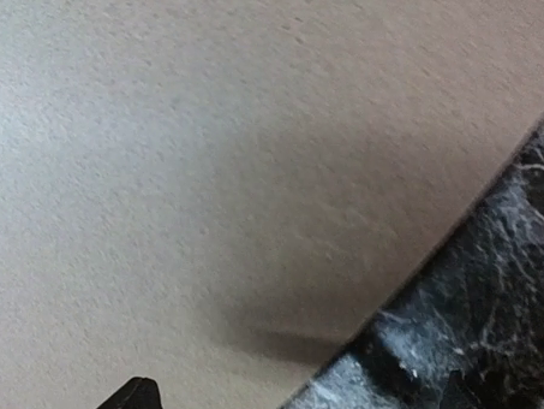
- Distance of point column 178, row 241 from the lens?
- around 12.0 centimeters
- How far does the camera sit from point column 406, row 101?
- around 9.7 centimeters
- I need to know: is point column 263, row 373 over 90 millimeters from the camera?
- yes
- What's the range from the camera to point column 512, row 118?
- around 9.2 centimeters
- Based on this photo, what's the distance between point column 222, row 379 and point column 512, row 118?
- around 12.3 centimeters
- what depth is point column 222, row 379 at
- around 13.5 centimeters
